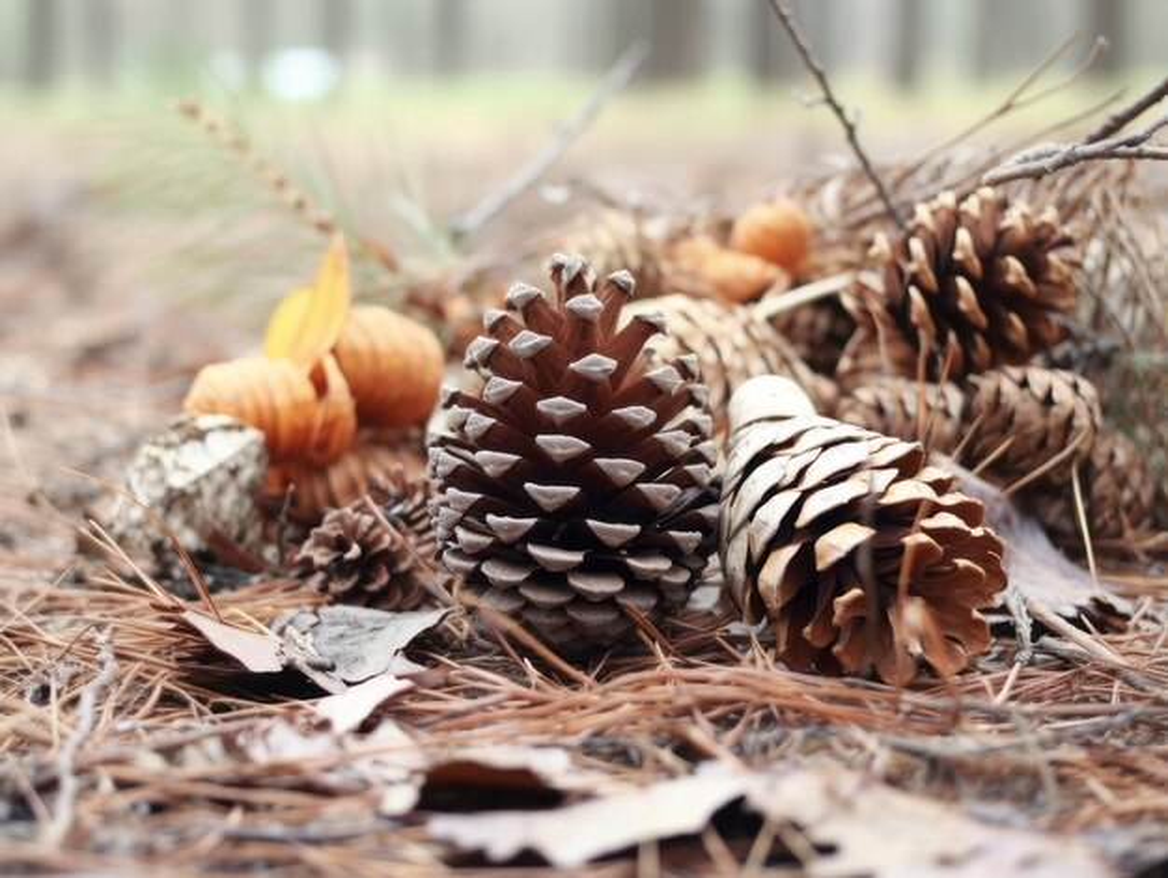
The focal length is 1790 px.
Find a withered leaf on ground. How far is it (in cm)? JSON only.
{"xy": [361, 638], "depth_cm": 42.5}
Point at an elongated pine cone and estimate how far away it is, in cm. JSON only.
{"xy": [575, 465], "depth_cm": 40.9}
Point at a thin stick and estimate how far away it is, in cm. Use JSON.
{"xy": [553, 146], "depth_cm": 65.3}
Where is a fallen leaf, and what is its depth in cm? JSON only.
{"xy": [592, 823], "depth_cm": 32.7}
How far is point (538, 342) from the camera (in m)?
0.402
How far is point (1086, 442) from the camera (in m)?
0.481
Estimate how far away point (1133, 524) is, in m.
0.513
